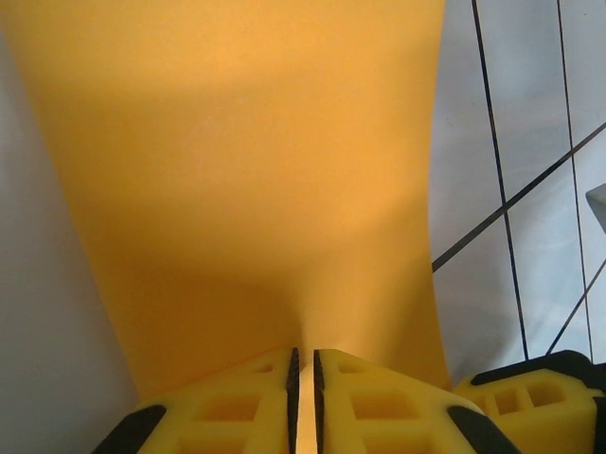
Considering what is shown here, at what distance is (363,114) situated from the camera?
0.113 metres

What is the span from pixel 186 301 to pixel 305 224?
0.119ft

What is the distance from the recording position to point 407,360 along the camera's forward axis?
13.1cm

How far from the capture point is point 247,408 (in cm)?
7.0

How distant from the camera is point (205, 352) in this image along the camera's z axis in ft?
0.272

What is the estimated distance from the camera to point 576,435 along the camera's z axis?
0.112 meters

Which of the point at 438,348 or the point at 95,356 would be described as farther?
the point at 438,348

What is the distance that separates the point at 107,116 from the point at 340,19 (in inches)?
2.74

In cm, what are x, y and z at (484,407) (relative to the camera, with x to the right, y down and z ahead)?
(6.3, 6.1, 12.8)

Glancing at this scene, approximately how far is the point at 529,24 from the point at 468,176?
0.100 metres

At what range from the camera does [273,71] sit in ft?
0.294

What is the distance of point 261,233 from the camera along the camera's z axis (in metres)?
0.091

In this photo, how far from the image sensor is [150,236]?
2.91 inches

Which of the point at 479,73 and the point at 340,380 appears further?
the point at 479,73

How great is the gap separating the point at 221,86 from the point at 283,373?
6.2 cm

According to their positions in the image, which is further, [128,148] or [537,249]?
[537,249]

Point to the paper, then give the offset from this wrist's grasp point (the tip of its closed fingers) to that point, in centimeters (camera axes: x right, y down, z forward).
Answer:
(246,189), offset (-1.4, -4.3, -0.7)

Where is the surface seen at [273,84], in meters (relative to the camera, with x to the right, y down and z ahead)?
(-0.007, -0.035, 0.090)
